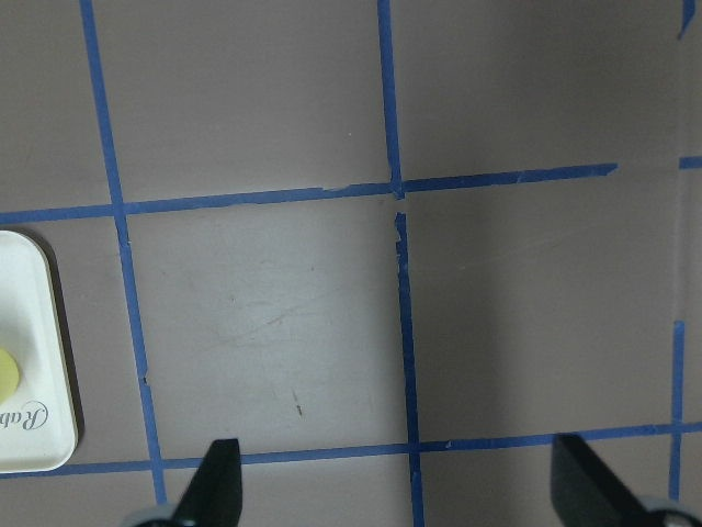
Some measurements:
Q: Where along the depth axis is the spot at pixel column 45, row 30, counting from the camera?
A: Measured from the camera, the spot at pixel column 45, row 30 is 41.3 centimetres away.
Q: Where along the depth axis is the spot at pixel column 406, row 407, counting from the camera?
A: Measured from the camera, the spot at pixel column 406, row 407 is 46.6 centimetres away.
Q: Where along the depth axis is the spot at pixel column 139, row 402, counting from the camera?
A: Measured from the camera, the spot at pixel column 139, row 402 is 46.8 centimetres away.
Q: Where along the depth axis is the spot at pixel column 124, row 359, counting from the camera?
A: Measured from the camera, the spot at pixel column 124, row 359 is 46.1 centimetres away.
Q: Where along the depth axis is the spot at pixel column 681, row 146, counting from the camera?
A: Measured from the camera, the spot at pixel column 681, row 146 is 42.4 centimetres away.
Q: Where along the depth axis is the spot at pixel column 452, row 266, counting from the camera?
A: Measured from the camera, the spot at pixel column 452, row 266 is 44.3 centimetres away.
